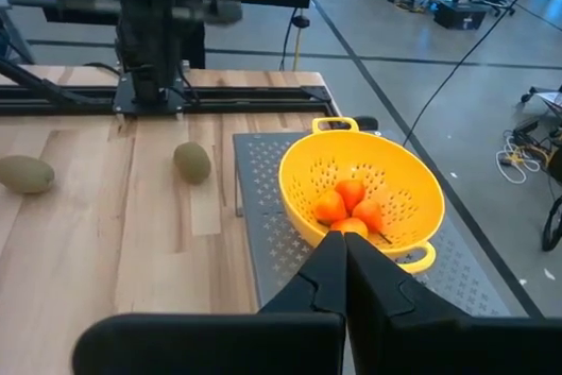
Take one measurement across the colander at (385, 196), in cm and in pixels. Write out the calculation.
Physical size: about 15.2 cm
Edge pixels: (280, 167), (443, 213)
Size in the image = sqrt((443 - 280)^2 + (213 - 167)^2) = 169 px
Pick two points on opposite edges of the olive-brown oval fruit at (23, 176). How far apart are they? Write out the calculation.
Physical size: about 5.2 cm
Edge pixels: (23, 156), (23, 192)
Size in the image = 192 - 156 = 36 px
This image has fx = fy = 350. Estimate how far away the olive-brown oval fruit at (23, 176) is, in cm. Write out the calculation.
Depth = focal length * physical size / size in the image = 350 * 5.2 / 36 = 50.6 cm
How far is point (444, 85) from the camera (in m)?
2.98
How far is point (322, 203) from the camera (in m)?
0.34
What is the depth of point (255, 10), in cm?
352.5
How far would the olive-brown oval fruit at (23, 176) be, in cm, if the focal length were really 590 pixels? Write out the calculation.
Depth = focal length * physical size / size in the image = 590 * 5.2 / 36 = 85.2 cm
